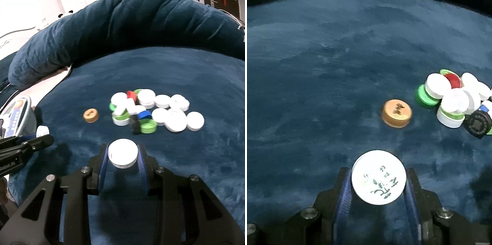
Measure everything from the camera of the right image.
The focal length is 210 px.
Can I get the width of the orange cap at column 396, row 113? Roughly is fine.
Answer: About 0.03 metres.
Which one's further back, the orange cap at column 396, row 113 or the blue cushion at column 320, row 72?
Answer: The blue cushion.
